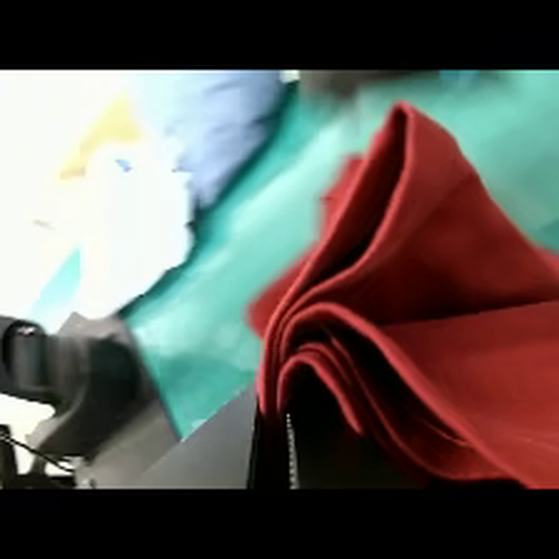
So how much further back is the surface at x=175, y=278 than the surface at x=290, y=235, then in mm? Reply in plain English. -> Approximately 103 mm.
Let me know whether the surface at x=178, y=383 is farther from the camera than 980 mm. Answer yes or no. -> No.
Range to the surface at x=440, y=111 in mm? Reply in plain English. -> Looks like 460 mm.
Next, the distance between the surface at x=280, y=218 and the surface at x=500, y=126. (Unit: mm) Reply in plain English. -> Straight line: 209 mm.
